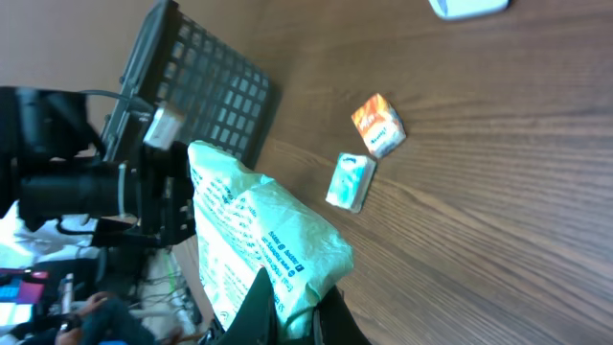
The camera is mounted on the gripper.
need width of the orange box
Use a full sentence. The true width of the orange box is 2.1 inches.
